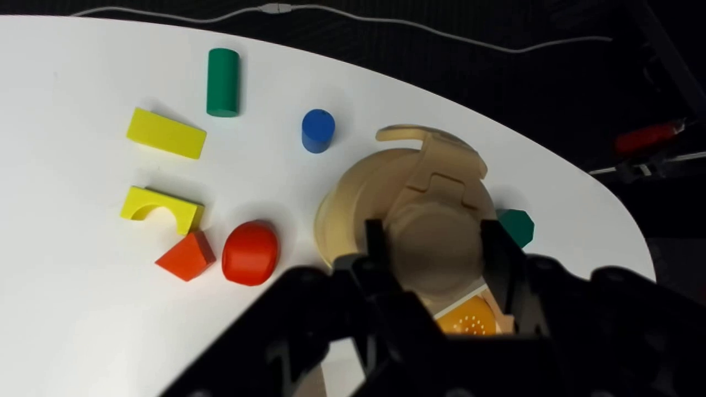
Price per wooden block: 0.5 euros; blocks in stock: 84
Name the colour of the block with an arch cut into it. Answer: Yellow.
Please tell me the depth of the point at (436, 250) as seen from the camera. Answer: 0.155 m
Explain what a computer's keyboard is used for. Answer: A keyboard is used to type text and enter commands into a computer.
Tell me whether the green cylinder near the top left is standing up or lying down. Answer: The green cylinder is lying on its side.
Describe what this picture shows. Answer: A black gripper is over a beige plastic object on a white table, with several small colourful blocks and a red, rounded object nearby.
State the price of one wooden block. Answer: 0.5 euros.
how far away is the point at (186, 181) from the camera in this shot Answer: 0.404 m
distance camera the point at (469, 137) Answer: 0.445 m
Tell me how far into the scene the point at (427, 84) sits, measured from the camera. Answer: 1.301 m
